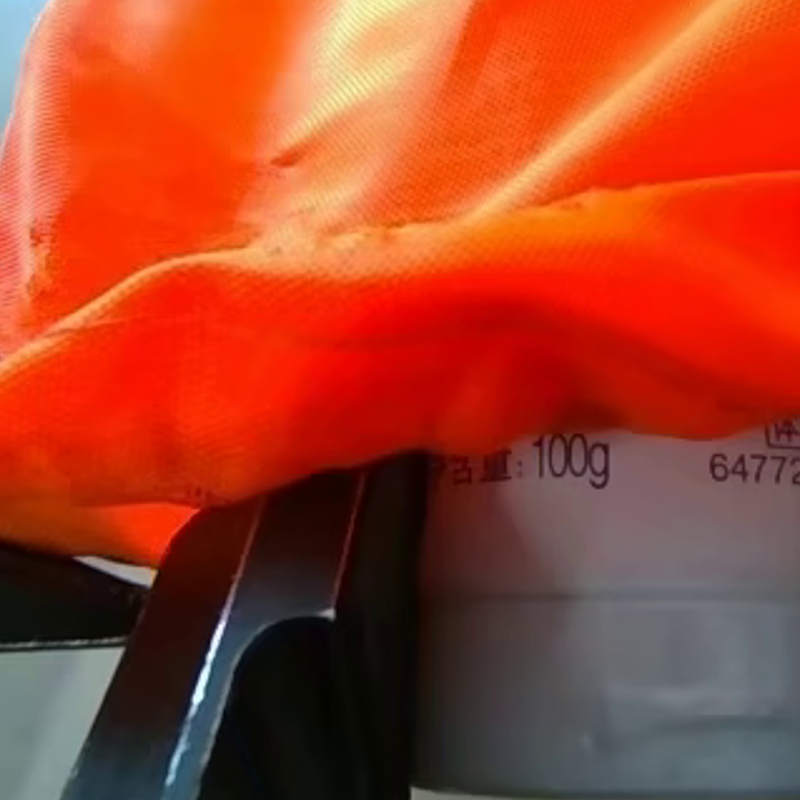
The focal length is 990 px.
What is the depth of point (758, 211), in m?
0.059
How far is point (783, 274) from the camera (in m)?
0.061
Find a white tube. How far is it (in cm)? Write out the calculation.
Position in the image: (663, 628)
Edges: (655, 438), (670, 797)
Apparent size = √((670 - 655)² + (797 - 438)²) = 359 px
Actual size ≈ 2.3 cm
Distance = focal length · actual size / apparent size = 990 · 2.3 / 359 = 6.3 cm
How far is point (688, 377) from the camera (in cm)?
6.2
